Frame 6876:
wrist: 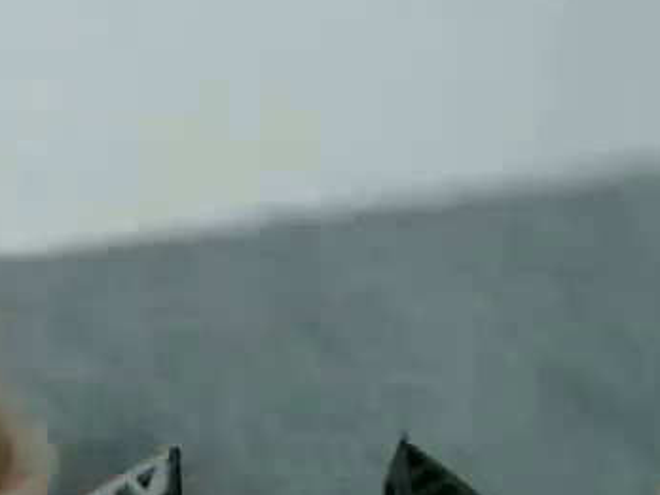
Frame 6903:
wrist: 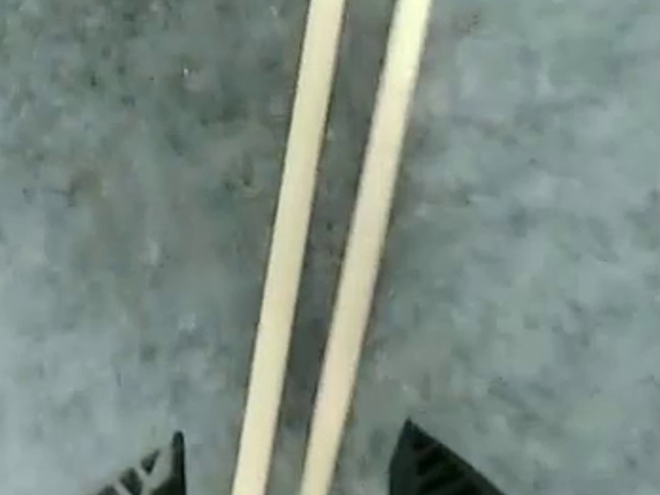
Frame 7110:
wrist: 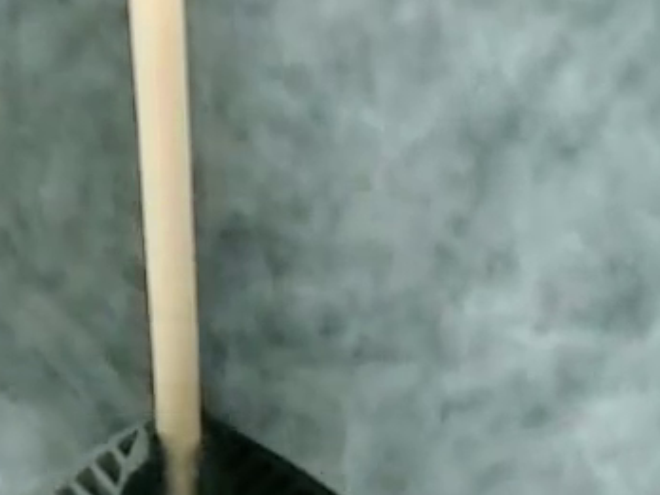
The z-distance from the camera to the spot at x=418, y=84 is 10.4cm.
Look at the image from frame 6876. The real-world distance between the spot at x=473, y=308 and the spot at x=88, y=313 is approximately 21.6cm.
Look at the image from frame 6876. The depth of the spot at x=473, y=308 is 47.7cm.
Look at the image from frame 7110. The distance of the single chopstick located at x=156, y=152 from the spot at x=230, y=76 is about 1.3cm.
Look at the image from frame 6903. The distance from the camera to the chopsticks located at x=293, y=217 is 15.3cm.
